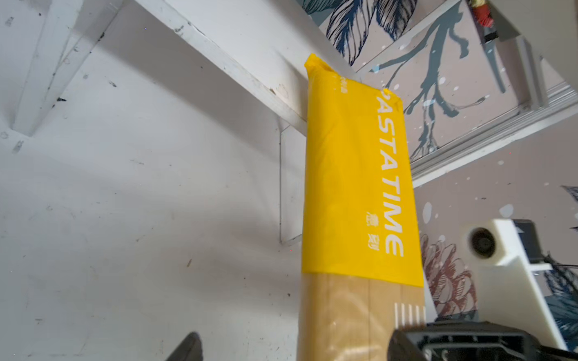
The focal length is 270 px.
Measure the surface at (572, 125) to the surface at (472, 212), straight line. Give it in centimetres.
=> 29.8 cm
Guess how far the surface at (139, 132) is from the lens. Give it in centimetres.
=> 29.3 cm
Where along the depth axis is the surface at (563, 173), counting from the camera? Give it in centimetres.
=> 65.4 cm
